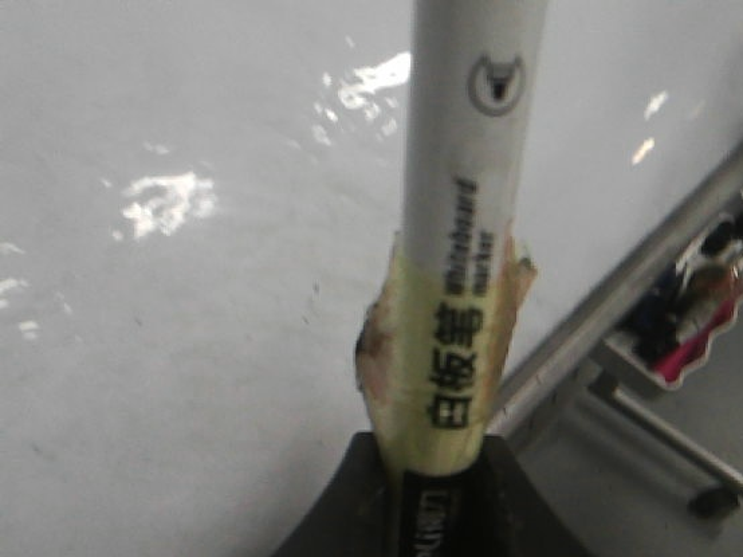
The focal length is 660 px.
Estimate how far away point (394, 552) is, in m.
0.099
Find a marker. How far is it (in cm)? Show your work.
Position in the image: (433, 342)
Endpoints: (375, 304), (511, 327)
Apparent span = sqrt((511 - 375)^2 + (327 - 304)^2) = 138 px
True span: about 1.8 cm
Depth = focal length * true span / apparent span = 660 * 1.8 / 138 = 8.6 cm
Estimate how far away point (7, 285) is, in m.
0.147
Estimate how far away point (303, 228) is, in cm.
18.3
